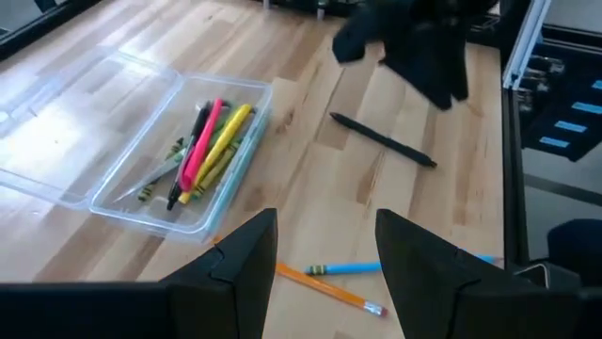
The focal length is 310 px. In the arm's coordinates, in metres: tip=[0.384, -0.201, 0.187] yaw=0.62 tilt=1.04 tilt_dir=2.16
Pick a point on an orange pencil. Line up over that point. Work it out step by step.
Orange pencil: at (285, 271)
Going straight down, the gripper lands at: (304, 334)
Offset right in the picture ≈ -0.017 m
Offset up in the picture ≈ 0.052 m
Picture right, in the arm's axes = (cos(yaw), sin(yaw)) = (cos(0.62), sin(0.62)) = (0.814, 0.581)
Picture up, in the arm's axes = (-sin(yaw), cos(yaw)) = (-0.581, 0.814)
Move = offset right × picture right + offset up × picture up = -0.017 × (0.814, 0.581) + 0.052 × (-0.581, 0.814) = (-0.044, 0.032) m
Goal = tip + move = (0.384, -0.201) + (-0.044, 0.032) = (0.340, -0.169) m
Length of the move = √((-0.044)² + 0.032²) = 0.054 m
Lined up before moving (within 0.02 m)? 0.054 ≥ 0.02, so no
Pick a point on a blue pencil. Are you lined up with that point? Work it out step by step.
Blue pencil: at (358, 267)
Going straight down, the gripper lands at: (304, 334)
Offset right in the picture ≈ 0.050 m
Offset up in the picture ≈ 0.054 m
Picture right, in the arm's axes = (cos(yaw), sin(yaw)) = (cos(0.62), sin(0.62)) = (0.814, 0.581)
Picture up, in the arm's axes = (-sin(yaw), cos(yaw)) = (-0.581, 0.814)
Move = offset right × picture right + offset up × picture up = 0.050 × (0.814, 0.581) + 0.054 × (-0.581, 0.814) = (0.009, 0.073) m
Goal = tip + move = (0.384, -0.201) + (0.009, 0.073) = (0.393, -0.128) m
Length of the move = √(0.009² + 0.073²) = 0.074 m
Lined up (within 0.02 m)? 0.074 ≥ 0.02, so no
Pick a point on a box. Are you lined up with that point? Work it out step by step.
Box: at (92, 126)
Going straight down, the gripper lands at: (304, 334)
Offset right in the picture ≈ -0.271 m
Offset up in the picture ≈ 0.234 m
Picture right, in the arm's axes = (cos(yaw), sin(yaw)) = (cos(0.62), sin(0.62)) = (0.814, 0.581)
Picture up, in the arm's axes = (-sin(yaw), cos(yaw)) = (-0.581, 0.814)
Move = offset right × picture right + offset up × picture up = -0.271 × (0.814, 0.581) + 0.234 × (-0.581, 0.814) = (-0.357, 0.033) m
Goal = tip + move = (0.384, -0.201) + (-0.357, 0.033) = (0.027, -0.168) m
Length of the move = √((-0.357)² + 0.033²) = 0.359 m
Lined up (within 0.02 m)? 0.359 ≥ 0.02, so no
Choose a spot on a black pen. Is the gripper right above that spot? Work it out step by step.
Black pen: at (404, 150)
Going straight down, the gripper lands at: (304, 334)
Offset right in the picture ≈ 0.118 m
Offset up in the picture ≈ 0.193 m
Picture right, in the arm's axes = (cos(yaw), sin(yaw)) = (cos(0.62), sin(0.62)) = (0.814, 0.581)
Picture up, in the arm's axes = (-sin(yaw), cos(yaw)) = (-0.581, 0.814)
Move = offset right × picture right + offset up × picture up = 0.118 × (0.814, 0.581) + 0.193 × (-0.581, 0.814) = (-0.016, 0.226) m
Goal = tip + move = (0.384, -0.201) + (-0.016, 0.226) = (0.368, 0.025) m
Length of the move = √((-0.016)² + 0.226²) = 0.227 m
Lined up (within 0.02 m)? 0.227 ≥ 0.02, so no
